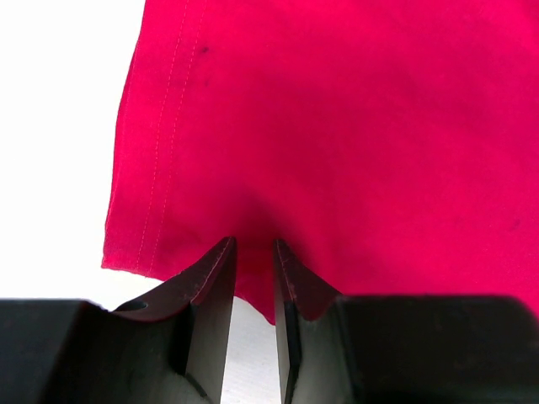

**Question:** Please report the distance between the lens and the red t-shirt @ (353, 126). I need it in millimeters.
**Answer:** Roughly 139 mm.

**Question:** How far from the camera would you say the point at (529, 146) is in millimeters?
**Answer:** It's roughly 142 mm from the lens.

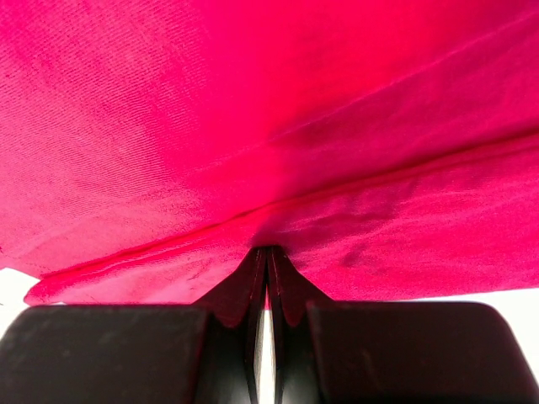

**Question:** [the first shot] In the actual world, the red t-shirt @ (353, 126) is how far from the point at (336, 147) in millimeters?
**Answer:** My estimate is 11 mm.

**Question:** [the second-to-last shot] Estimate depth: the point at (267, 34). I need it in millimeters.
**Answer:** About 128 mm.

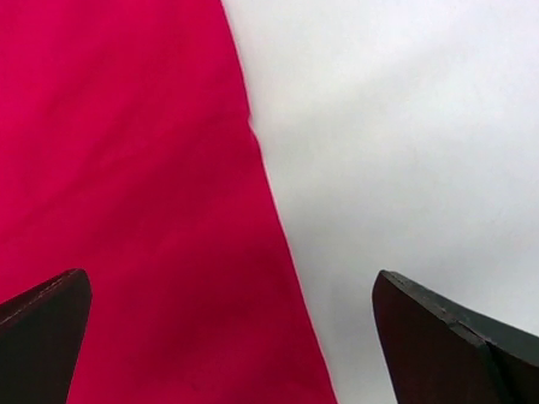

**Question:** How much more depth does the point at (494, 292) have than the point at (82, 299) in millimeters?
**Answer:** Estimated 104 mm.

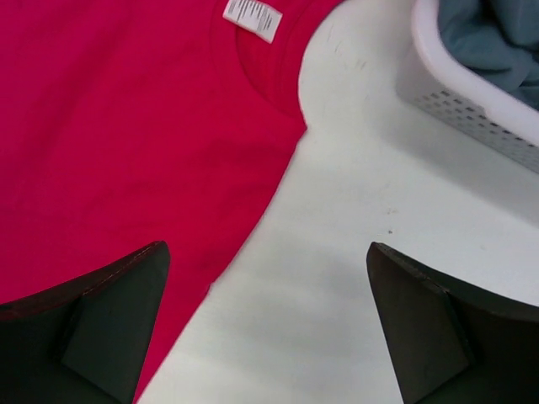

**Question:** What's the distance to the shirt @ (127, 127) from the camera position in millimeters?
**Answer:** Depth: 246 mm.

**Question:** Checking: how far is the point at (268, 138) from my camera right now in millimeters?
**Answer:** I'd say 250 mm.

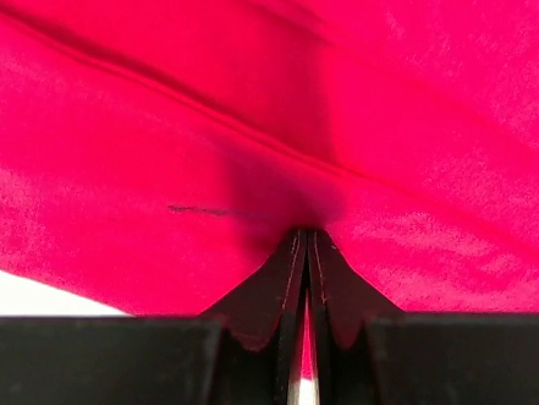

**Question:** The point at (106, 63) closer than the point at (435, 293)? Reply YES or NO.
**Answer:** YES

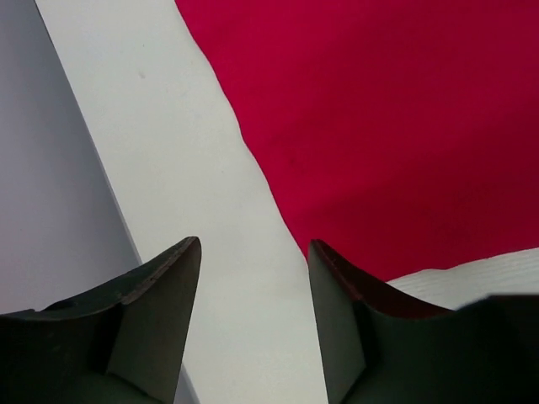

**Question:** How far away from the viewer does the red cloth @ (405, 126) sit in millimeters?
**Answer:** That's 202 mm.

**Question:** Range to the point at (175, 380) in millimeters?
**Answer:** Depth: 114 mm.

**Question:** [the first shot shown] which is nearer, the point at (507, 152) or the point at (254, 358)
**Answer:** That would be the point at (507, 152).

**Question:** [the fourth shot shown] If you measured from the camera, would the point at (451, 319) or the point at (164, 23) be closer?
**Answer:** That would be the point at (451, 319).

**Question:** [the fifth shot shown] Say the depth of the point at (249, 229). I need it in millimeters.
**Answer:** 141 mm from the camera.

